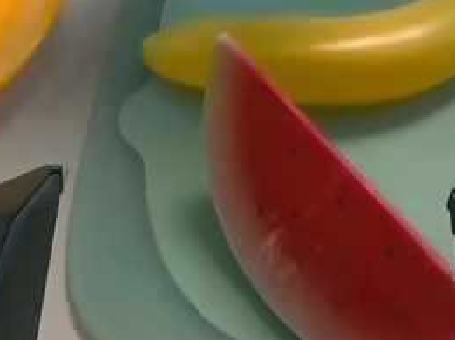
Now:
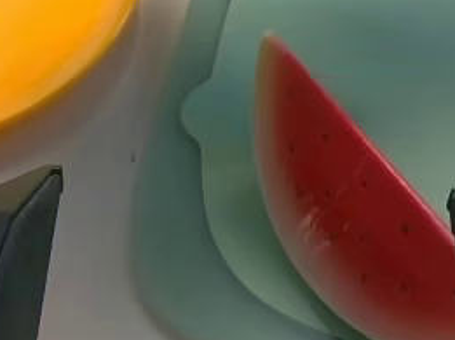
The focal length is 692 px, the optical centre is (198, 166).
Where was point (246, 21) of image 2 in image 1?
[182, 19]
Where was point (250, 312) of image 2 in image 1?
out of view
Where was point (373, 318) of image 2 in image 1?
out of view
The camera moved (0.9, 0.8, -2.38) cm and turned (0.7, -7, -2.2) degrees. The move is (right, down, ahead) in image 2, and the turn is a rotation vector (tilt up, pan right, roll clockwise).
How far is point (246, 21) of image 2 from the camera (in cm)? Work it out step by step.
In image 1: (182, 19)
Lens distortion: small
Without the rotation = (182, 19) rotated by (-0.7, 7, 2.2) degrees = (272, 28)
Disparity in x = 272 - 246 = 26 px
Pixels from centre = 272 - 198 = 74 px
Depth = (focal length × move right - pixels from centre × move ahead) / disparity = (692 × 0.9 - 74 × (-2.38)) / 26 = (622.8 - (-176.12)) / 26 = 798.92 / 26 = 30.7 cm
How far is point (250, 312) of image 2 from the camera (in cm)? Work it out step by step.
In image 1: out of view, so can't triangulate
Depth by eye ≈ 22.4 cm
